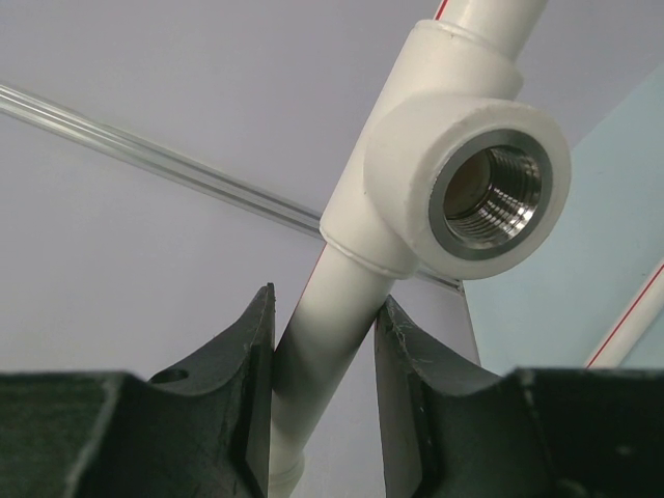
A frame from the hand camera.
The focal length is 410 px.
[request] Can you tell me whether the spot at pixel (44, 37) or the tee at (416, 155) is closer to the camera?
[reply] the tee at (416, 155)
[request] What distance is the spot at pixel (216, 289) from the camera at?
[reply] 0.520 metres
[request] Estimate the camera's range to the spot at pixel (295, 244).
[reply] 0.634 metres
